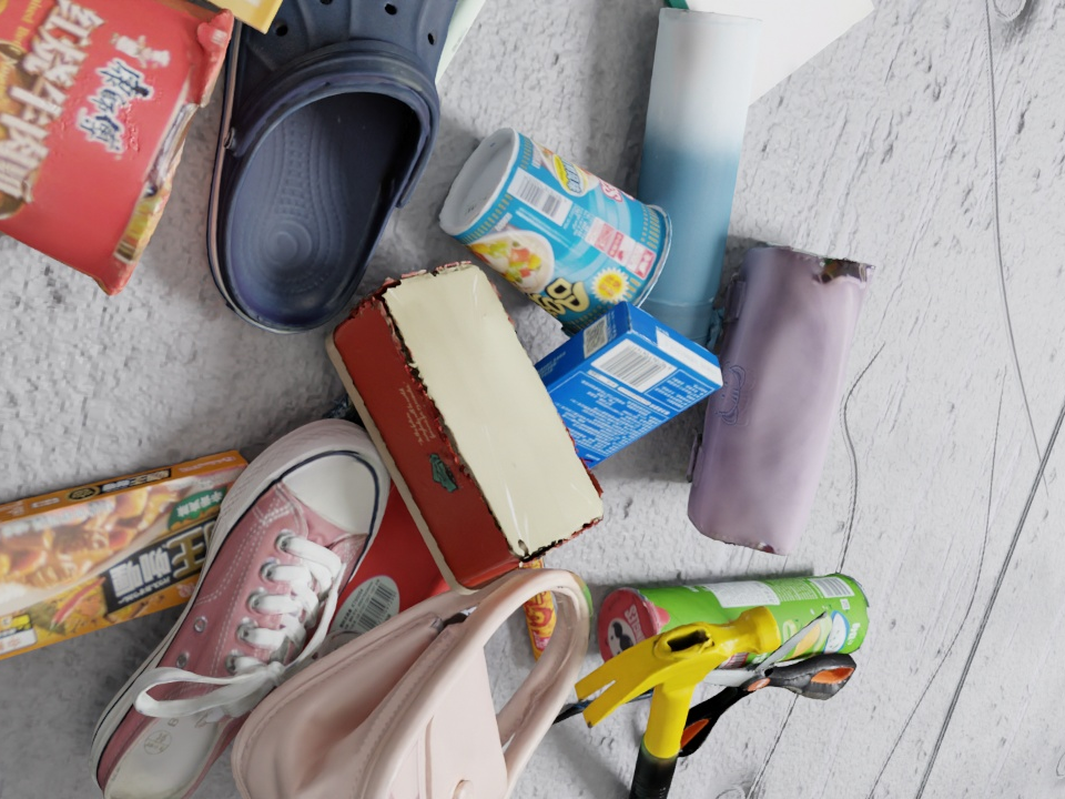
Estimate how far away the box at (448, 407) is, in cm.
56.2
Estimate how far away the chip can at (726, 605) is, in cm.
80.8
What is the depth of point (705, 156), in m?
0.62
